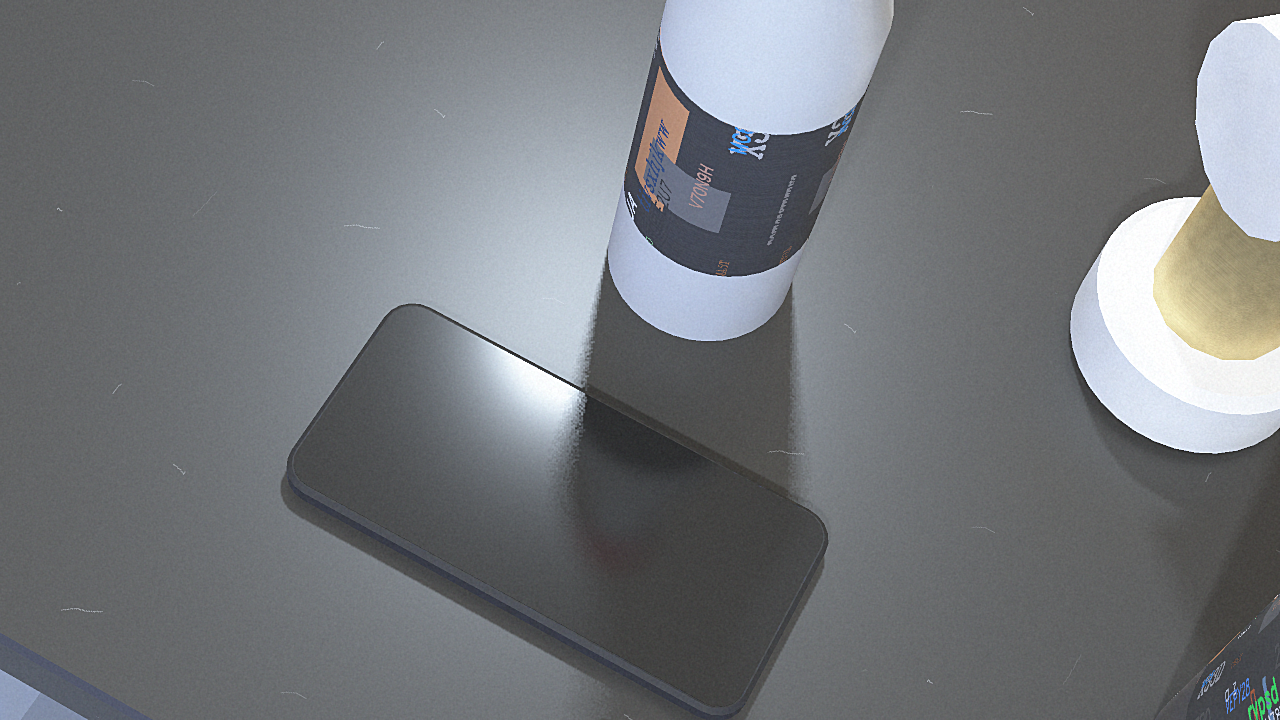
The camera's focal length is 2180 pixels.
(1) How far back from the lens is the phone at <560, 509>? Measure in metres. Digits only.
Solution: 0.643
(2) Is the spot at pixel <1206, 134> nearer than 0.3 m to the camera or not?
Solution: no
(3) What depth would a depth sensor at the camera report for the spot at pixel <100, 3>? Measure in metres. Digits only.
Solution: 0.716
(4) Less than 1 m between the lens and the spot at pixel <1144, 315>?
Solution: yes
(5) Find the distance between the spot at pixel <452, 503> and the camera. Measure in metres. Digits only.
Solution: 0.639
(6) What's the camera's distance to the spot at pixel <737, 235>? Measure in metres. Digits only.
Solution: 0.631
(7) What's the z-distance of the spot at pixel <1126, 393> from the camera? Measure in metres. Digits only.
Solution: 0.678
